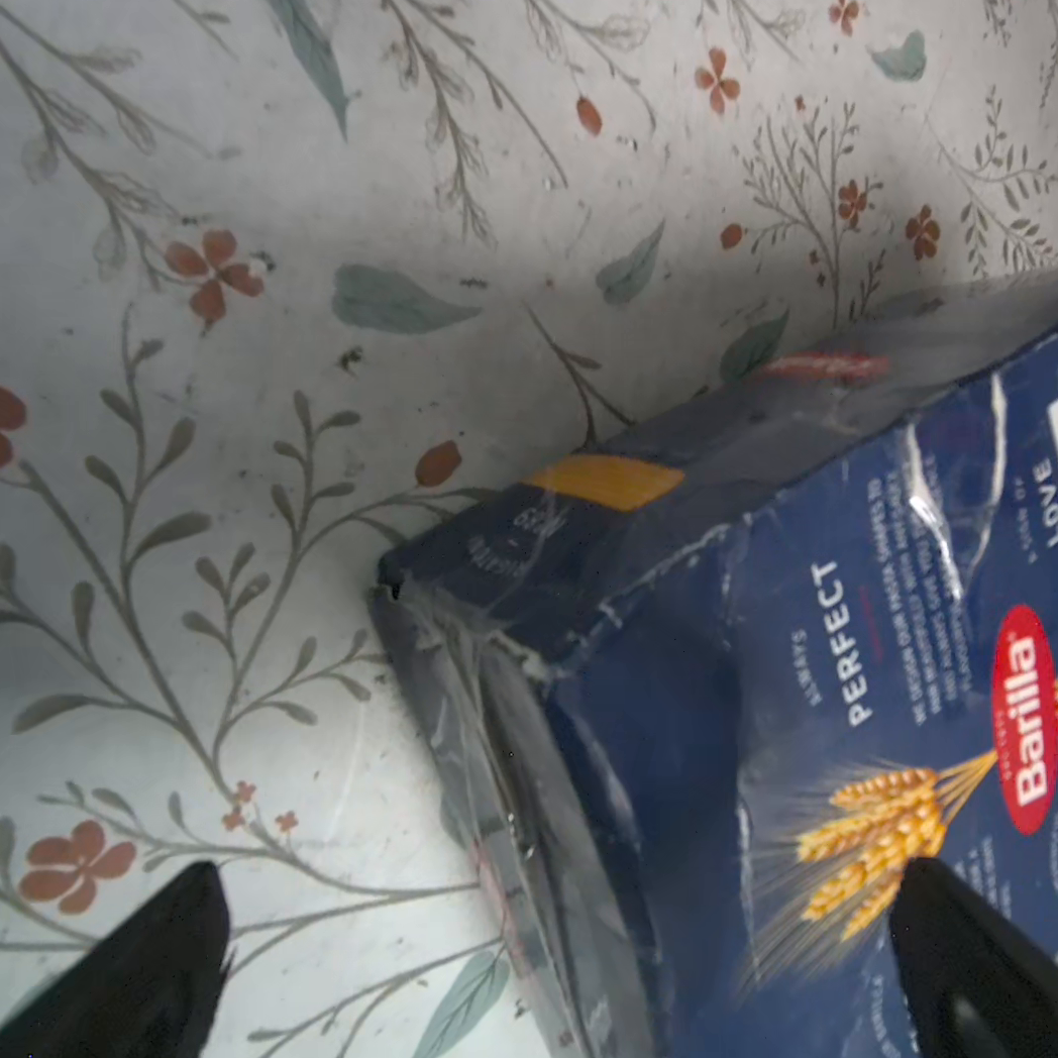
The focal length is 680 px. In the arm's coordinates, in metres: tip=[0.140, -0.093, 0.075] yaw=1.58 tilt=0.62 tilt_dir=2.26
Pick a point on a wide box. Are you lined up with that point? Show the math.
Wide box: at (832, 633)
Spot straight below the gripper: (438, 763)
Gap right in the image: about 0.049 m
Gap up in the image: about 0.030 m
Image right, in the arm's axes = (cos(yaw), sin(yaw)) = (cos(1.58), sin(1.58)) = (-0.009, 1.000)
Image up, in the arm's axes = (-sin(yaw), cos(yaw)) = (-1.000, -0.009)
Move = gap right * image right + gap up * image up = 0.049 * (-0.009, 1.000) + 0.030 * (-1.000, -0.009) = (-0.030, 0.049) m
Goal = tip + move = (0.140, -0.093) + (-0.030, 0.049) = (0.110, -0.044) m
Distance to move = sqrt((-0.030)^2 + 0.049^2) = 0.057 m
Lined up (within 0.02 m)? 0.057 >= 0.02, so no
